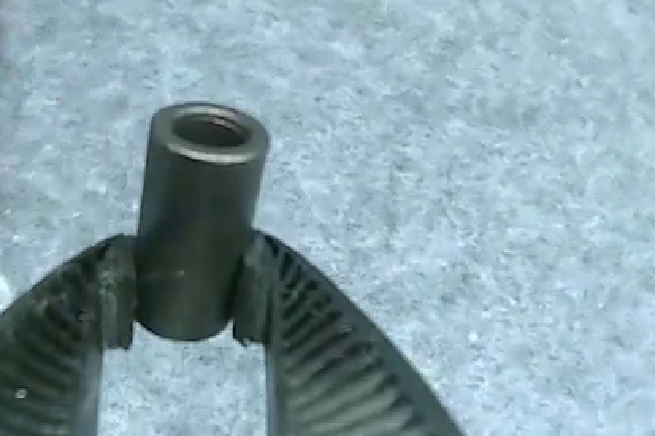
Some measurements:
the sleeve end-to-end length	4.0 cm
the sleeve depth value	10.6 cm
gripper opening for the sleeve	1.8 cm
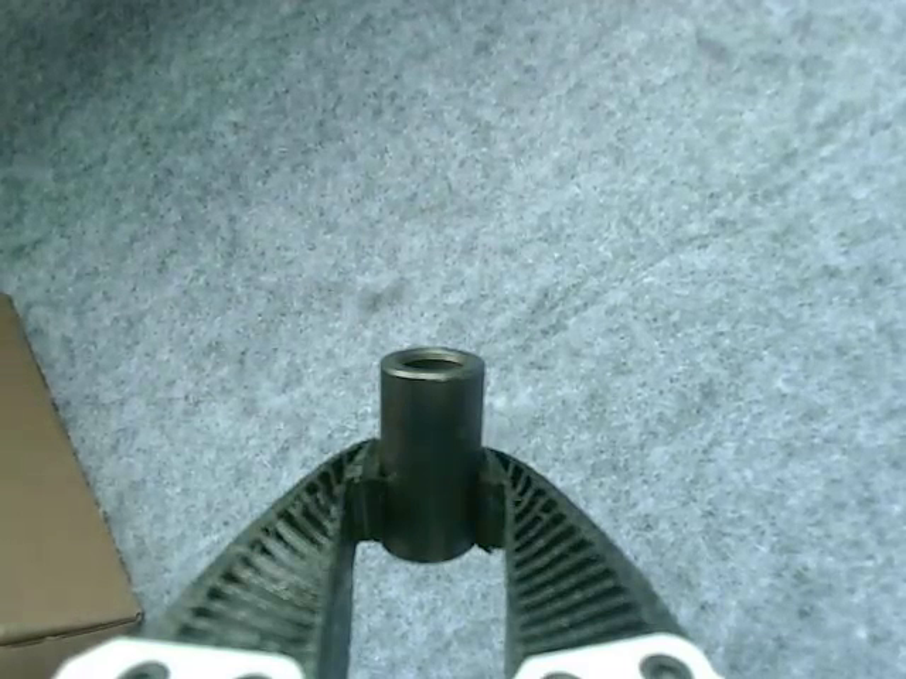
the upright dark sleeve end-to-end length	3.7 cm
the box depth value	19.2 cm
gripper opening for the upright dark sleeve	1.8 cm
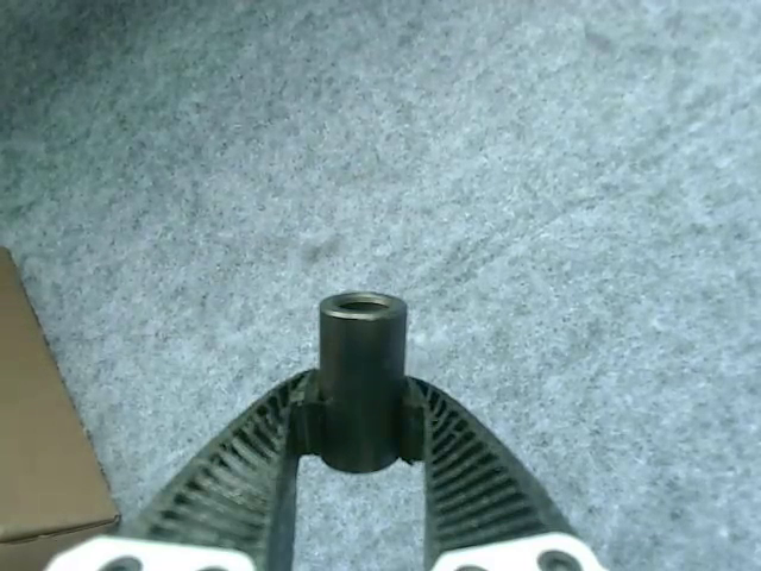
the black sleeve end-to-end length	4.0 cm
the black sleeve depth value	11.1 cm
gripper opening for the black sleeve	1.9 cm
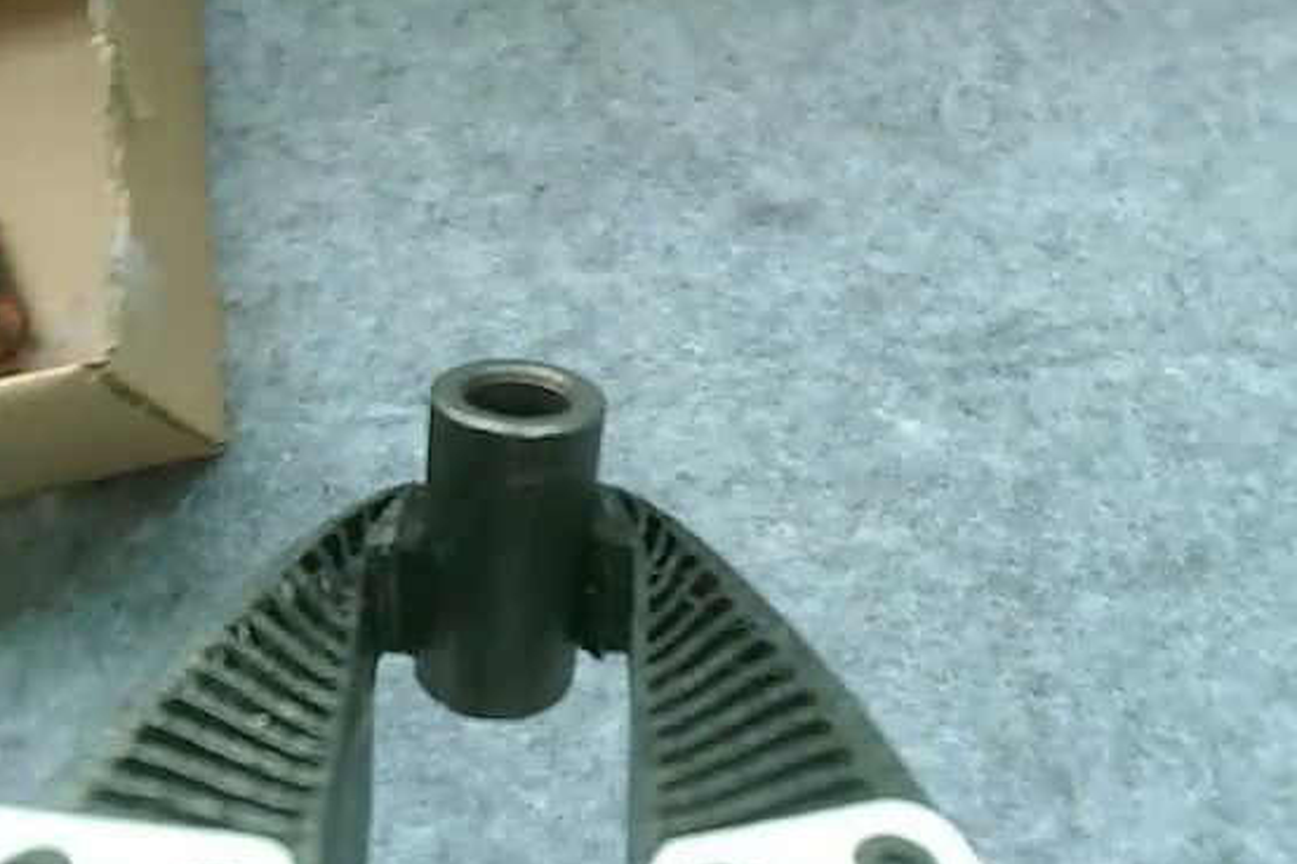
the dark sleeve end-to-end length	3.9 cm
the dark sleeve depth value	10.7 cm
gripper opening for the dark sleeve	1.8 cm
